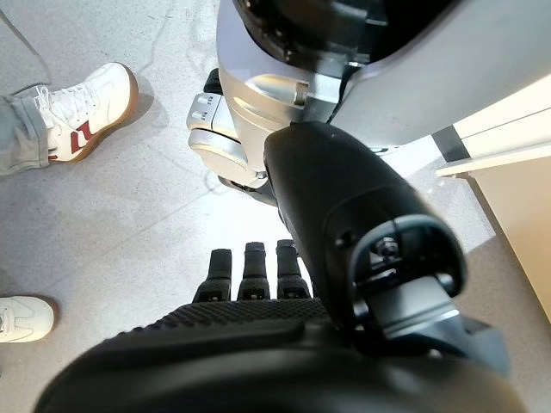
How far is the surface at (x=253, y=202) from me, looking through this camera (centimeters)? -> 89.7 centimeters
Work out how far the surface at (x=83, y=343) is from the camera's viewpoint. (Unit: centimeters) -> 81.5 centimeters
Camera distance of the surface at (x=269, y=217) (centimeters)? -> 90.6 centimeters
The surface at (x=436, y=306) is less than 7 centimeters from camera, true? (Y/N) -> Y
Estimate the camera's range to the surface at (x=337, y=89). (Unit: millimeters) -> 114 millimeters
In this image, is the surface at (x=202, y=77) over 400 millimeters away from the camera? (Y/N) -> Y
